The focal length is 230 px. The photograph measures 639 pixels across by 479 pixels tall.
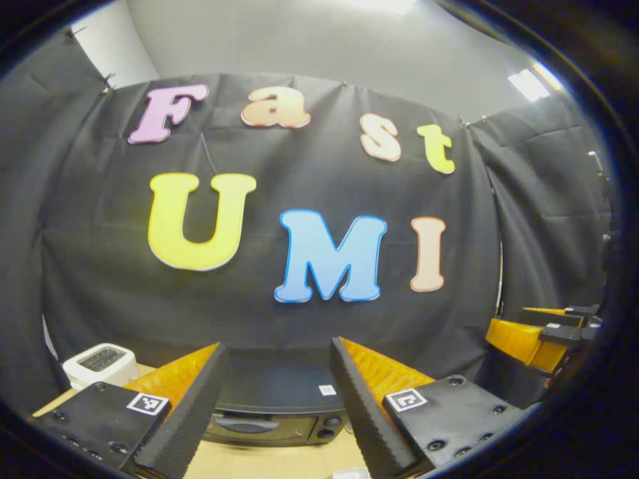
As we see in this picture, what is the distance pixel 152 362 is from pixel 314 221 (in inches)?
33.15

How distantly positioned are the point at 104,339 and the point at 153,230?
21.68 inches

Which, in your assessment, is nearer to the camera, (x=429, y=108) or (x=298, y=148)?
(x=298, y=148)

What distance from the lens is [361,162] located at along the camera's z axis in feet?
2.720

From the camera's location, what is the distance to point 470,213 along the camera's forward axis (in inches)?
36.70

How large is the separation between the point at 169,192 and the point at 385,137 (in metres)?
0.867

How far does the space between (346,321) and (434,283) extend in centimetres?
42.4

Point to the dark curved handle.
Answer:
(245, 425)

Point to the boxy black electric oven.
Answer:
(277, 411)

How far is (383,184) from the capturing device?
85.3 centimetres

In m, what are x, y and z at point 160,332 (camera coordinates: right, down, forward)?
(-0.523, 0.368, 0.581)

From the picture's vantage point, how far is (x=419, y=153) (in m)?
0.895

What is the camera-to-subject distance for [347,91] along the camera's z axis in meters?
0.812

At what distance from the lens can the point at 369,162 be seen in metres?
0.838

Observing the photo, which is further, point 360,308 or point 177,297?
point 360,308

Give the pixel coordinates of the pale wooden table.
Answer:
(267, 472)

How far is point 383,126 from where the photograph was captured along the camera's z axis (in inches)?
33.52

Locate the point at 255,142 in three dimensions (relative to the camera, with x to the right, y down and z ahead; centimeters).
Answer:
(-21.5, -39.7, 72.9)

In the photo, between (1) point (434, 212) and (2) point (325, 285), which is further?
(1) point (434, 212)

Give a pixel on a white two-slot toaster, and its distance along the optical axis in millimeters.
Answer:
(101, 362), 285 millimeters

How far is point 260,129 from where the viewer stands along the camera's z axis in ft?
2.400
